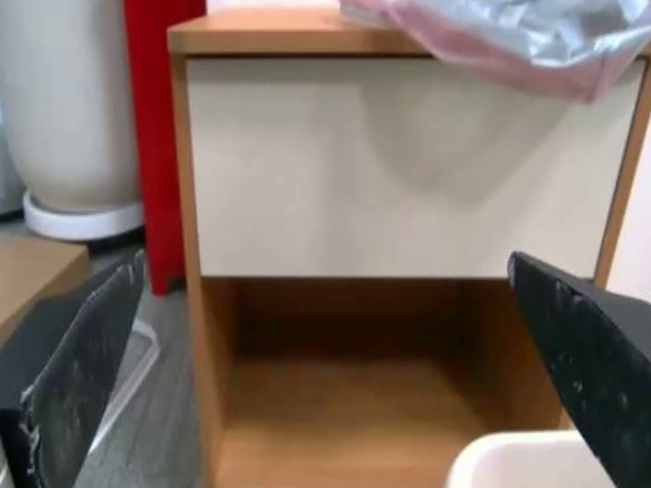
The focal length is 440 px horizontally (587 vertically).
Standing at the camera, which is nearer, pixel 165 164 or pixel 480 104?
pixel 480 104

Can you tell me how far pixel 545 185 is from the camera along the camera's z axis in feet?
1.254

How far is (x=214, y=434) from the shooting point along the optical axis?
0.481 meters

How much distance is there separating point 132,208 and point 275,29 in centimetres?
79.6

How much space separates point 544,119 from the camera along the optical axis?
363 millimetres

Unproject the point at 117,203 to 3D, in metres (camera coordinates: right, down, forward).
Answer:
(-0.474, -0.070, 0.966)

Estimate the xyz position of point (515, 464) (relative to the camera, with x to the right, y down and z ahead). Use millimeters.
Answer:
(115, 101, 278)

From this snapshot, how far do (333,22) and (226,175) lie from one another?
12.9 cm

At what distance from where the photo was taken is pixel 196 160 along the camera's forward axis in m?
0.360

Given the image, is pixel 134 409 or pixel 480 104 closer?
pixel 480 104

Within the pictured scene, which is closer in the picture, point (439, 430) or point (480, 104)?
point (480, 104)

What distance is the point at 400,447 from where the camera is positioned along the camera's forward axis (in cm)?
54.5

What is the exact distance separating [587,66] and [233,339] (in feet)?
1.609

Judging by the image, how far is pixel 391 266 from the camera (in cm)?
39.8

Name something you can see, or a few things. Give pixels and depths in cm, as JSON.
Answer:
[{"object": "garbage bag", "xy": [519, 7], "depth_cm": 28.4}, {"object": "bench", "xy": [392, 164], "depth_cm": 36.8}]

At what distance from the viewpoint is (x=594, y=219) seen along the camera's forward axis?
398 millimetres

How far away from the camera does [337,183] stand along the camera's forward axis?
0.371m

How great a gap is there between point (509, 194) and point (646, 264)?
56.2cm
